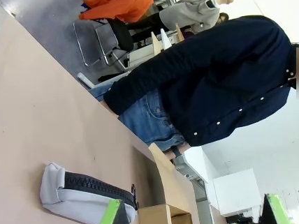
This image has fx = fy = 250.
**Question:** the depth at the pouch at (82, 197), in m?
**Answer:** approximately 0.370 meters

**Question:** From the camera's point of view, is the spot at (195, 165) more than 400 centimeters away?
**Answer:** no

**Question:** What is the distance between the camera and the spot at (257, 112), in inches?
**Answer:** approximately 34.2 inches

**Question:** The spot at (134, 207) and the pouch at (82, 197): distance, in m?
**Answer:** approximately 0.141 meters

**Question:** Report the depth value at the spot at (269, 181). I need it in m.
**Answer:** approximately 3.172 meters

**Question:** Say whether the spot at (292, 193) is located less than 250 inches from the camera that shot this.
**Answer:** yes

